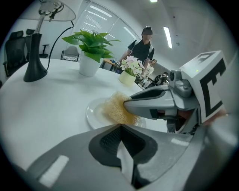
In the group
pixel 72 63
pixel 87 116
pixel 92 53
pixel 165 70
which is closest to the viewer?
pixel 87 116

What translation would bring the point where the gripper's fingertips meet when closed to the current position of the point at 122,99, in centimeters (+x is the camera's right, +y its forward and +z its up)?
(-0.3, 2.0, 4.5)

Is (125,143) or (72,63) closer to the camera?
(125,143)

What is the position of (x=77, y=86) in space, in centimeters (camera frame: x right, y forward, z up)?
(-13.1, 15.1, 2.7)

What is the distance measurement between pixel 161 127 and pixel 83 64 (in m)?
0.421

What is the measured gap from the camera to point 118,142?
0.291 feet

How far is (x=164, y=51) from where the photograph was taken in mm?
2259

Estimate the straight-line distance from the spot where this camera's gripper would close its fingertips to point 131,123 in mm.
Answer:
31

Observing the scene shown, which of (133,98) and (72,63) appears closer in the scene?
(133,98)

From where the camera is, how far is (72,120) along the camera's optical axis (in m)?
0.082

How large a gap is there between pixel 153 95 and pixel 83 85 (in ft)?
0.690

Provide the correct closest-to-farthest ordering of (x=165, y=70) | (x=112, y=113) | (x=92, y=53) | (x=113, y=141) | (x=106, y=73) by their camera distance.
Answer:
1. (x=113, y=141)
2. (x=112, y=113)
3. (x=92, y=53)
4. (x=106, y=73)
5. (x=165, y=70)

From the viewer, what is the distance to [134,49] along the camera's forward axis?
2.667ft

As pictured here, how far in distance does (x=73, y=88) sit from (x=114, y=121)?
0.145 metres

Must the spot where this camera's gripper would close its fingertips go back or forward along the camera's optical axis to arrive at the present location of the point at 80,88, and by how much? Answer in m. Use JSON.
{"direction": "forward", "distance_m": 0.044}

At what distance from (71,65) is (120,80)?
0.318 meters

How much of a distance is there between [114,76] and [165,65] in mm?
3737

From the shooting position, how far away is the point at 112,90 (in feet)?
0.789

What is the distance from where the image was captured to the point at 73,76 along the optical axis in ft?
0.563

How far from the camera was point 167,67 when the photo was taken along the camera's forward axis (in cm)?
247.1

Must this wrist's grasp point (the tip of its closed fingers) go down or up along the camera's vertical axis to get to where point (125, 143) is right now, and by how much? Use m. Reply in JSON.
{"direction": "down", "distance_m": 0.036}

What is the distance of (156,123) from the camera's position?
0.210 m

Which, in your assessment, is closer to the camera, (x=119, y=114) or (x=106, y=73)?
(x=119, y=114)

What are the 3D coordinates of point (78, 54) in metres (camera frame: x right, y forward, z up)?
(-1.181, 1.182, 1.167)

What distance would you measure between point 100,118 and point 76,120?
0.049 metres

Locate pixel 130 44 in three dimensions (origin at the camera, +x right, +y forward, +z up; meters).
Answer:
(0.429, 1.875, 2.191)

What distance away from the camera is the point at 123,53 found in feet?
6.857
